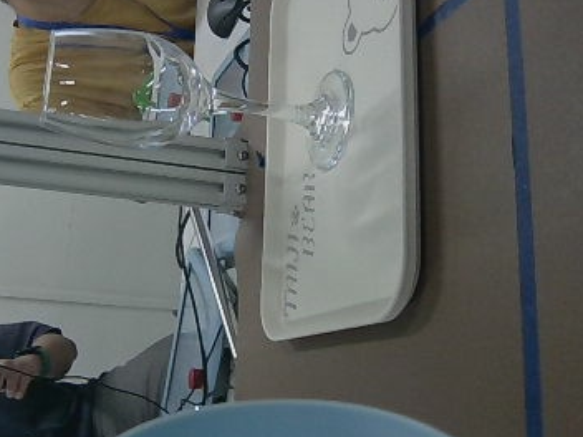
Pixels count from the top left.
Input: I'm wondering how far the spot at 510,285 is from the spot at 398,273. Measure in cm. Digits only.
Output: 9.2
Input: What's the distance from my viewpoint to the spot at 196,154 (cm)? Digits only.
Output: 68.7
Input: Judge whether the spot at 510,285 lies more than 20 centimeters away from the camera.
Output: yep
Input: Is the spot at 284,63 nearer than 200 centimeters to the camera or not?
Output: yep
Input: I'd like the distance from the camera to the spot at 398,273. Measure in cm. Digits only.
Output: 42.6
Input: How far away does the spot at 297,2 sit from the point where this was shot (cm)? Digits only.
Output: 63.2
